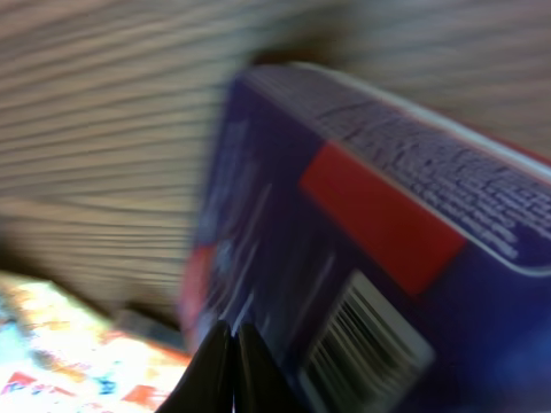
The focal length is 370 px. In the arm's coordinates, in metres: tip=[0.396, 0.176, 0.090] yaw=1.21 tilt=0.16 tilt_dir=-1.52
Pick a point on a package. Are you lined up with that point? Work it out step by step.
Package: pixel (7, 345)
Going straight down, the gripper lands at: (262, 184)
Offset right in the picture ≈ -0.146 m
Offset up in the picture ≈ -0.103 m
Picture right, in the arm's axes = (cos(yaw), sin(yaw)) = (cos(1.21), sin(1.21)) = (0.353, 0.936)
Picture up, in the arm's axes = (-sin(yaw), cos(yaw)) = (-0.936, 0.353)
Move = offset right × picture right + offset up × picture up = -0.146 × (0.353, 0.936) + (-0.103) × (-0.936, 0.353) = (0.045, -0.173) m
Goal = tip + move = (0.396, 0.176) + (0.045, -0.173) = (0.441, 0.003) m
Distance to move = √(0.045² + (-0.173)²) = 0.179 m
Lined up (within 0.02 m)? 0.179 ≥ 0.02, so no
